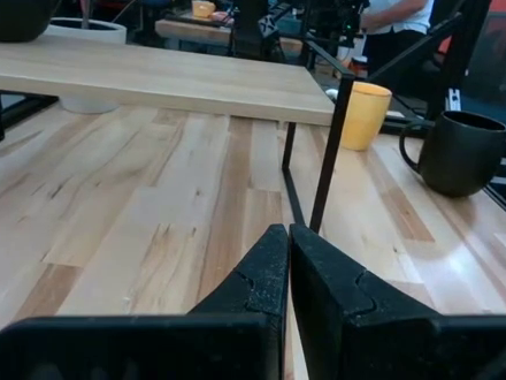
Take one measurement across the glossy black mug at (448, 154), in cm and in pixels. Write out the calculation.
Real size ~ 12.8 cm
Opposite edges: (439, 192), (459, 112)
Size in pixels = sqrt((459 - 439)**2 + (192 - 112)**2) = 82 px
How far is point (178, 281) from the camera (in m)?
0.323
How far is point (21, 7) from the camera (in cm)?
37.8
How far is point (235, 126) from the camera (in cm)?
67.0
